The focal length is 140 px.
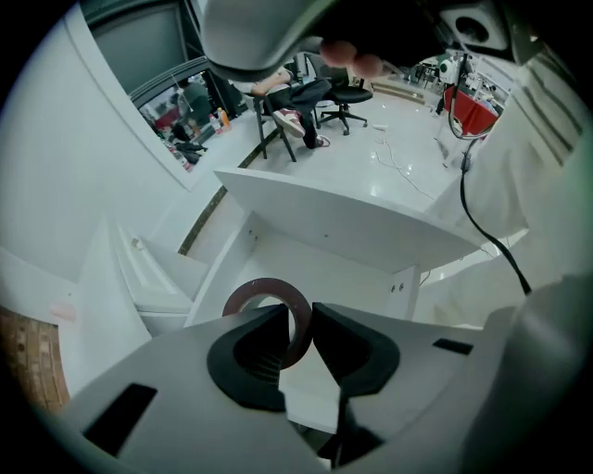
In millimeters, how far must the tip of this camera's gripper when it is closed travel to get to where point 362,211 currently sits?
105

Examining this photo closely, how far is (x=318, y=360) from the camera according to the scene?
0.685ft

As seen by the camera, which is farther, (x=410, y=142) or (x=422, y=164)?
(x=410, y=142)

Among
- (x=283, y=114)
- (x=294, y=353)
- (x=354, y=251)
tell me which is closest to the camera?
(x=294, y=353)

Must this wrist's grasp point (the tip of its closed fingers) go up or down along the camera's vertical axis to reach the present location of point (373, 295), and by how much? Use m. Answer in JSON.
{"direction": "down", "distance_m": 0.067}

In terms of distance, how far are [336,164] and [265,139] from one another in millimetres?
899

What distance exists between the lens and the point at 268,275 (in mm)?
291

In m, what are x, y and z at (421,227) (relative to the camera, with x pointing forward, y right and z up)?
(0.118, 0.127, 0.008)

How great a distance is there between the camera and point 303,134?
80.4 centimetres

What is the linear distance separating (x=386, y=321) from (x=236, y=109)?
1.913 m

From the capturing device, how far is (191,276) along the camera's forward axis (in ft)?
2.584

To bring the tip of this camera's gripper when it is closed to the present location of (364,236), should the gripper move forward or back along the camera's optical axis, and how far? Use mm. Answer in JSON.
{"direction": "forward", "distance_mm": 73}

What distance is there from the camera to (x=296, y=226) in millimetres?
250

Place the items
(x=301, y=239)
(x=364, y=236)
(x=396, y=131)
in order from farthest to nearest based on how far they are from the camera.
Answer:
(x=396, y=131)
(x=301, y=239)
(x=364, y=236)

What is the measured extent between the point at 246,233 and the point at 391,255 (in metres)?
0.268

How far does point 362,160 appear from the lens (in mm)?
1150

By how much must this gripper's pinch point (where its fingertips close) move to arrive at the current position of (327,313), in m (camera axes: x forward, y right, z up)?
(-0.027, 0.011, 0.002)

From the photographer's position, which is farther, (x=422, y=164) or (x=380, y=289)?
(x=422, y=164)

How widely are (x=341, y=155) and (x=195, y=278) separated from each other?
1609mm

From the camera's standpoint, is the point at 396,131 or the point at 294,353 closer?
the point at 294,353

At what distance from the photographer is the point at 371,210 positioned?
13.4cm

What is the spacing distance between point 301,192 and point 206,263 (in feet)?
3.568

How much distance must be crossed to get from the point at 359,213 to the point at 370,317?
108 millimetres

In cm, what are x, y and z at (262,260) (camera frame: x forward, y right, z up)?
(30.7, -8.0, -5.8)

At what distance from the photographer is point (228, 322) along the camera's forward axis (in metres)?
0.065

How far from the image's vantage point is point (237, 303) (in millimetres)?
96

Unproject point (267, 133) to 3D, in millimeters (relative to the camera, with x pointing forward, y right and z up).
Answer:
(1399, -358, 1176)
